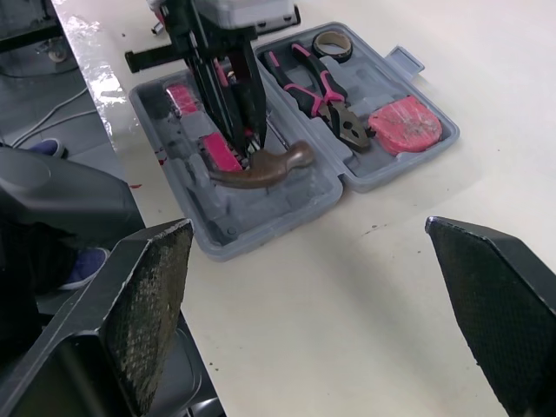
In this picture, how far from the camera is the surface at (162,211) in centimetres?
About 27.3 centimeters

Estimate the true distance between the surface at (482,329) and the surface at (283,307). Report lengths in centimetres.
About 17.4 centimeters

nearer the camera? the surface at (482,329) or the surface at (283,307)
The surface at (482,329)

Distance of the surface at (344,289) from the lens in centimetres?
About 24.7 centimeters

